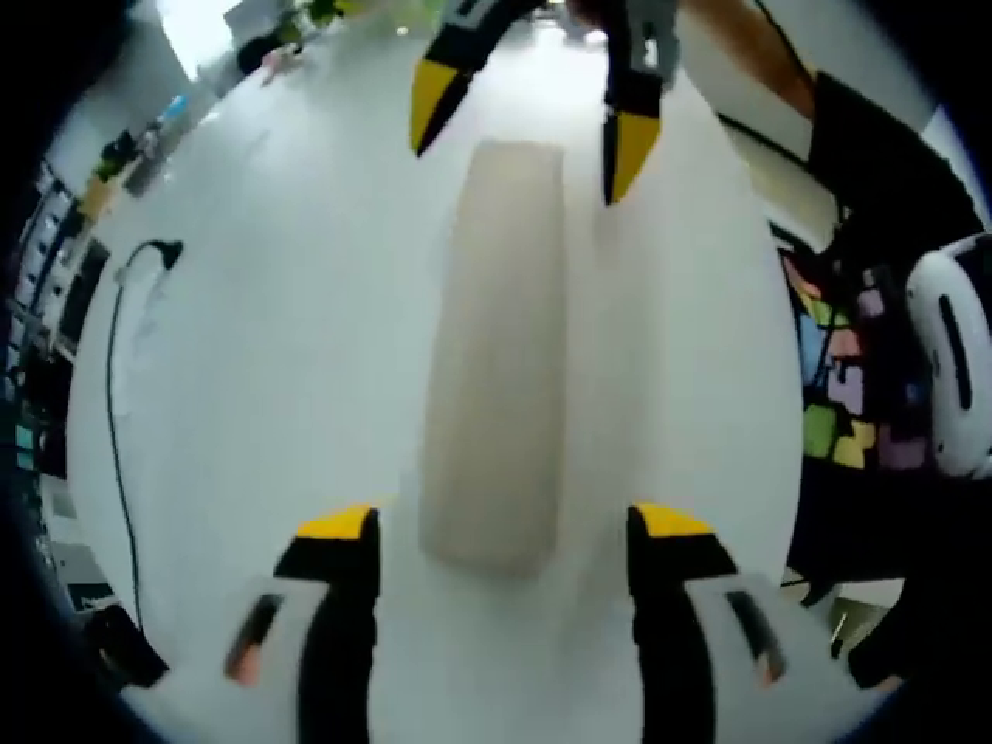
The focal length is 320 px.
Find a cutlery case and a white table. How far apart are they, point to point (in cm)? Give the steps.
Cutlery case: at (496, 357), depth ≈ 15.6 cm
White table: at (278, 388), depth ≈ 15.9 cm
Offset across the image ≈ 13.3 cm
Depth offset = 15.9 − 15.6 = 0.3 cm
Straight-line distance = √(offset across the image² + depth offset²) = √(13.3² + 0.3²) = 13.3 cm
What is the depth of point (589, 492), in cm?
14.2
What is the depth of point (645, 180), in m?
0.198
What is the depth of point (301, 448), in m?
0.149
